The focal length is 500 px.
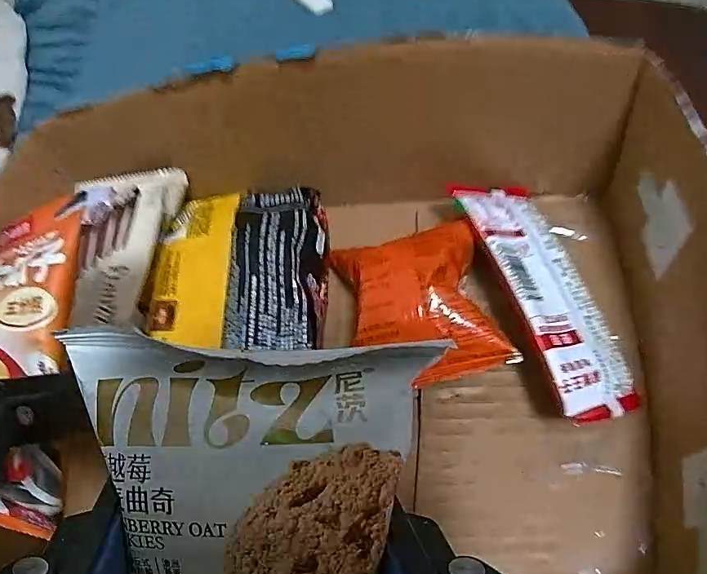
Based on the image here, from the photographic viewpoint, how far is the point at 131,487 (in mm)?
88

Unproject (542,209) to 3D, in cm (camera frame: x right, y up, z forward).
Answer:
(11.1, 4.6, 27.9)

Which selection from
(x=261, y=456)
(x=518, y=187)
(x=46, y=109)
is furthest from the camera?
(x=46, y=109)

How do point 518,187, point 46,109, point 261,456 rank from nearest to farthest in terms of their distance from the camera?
point 261,456
point 518,187
point 46,109

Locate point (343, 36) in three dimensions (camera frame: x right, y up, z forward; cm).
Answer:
(0.0, 46.3, 85.4)

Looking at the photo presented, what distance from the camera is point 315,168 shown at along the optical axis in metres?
0.270

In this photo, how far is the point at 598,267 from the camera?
258mm

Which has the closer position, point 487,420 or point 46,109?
point 487,420

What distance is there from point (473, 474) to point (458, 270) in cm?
9.9

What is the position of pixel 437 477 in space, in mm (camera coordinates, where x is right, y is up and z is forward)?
(43, -90, 230)

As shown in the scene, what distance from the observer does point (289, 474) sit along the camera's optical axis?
3.60 inches

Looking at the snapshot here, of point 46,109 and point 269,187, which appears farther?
point 46,109

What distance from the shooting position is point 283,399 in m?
0.096

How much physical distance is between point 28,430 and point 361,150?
0.205 meters

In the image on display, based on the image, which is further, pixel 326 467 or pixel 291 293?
pixel 291 293

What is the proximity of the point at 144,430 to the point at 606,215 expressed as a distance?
10.58 inches

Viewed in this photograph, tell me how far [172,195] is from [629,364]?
0.854ft

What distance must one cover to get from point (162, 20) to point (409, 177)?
954mm

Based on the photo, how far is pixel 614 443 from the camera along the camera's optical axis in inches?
8.58

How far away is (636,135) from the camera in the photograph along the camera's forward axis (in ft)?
0.716

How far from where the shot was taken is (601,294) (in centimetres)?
25.1

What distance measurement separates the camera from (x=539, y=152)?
25.3 cm

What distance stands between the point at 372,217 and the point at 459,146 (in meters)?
0.069
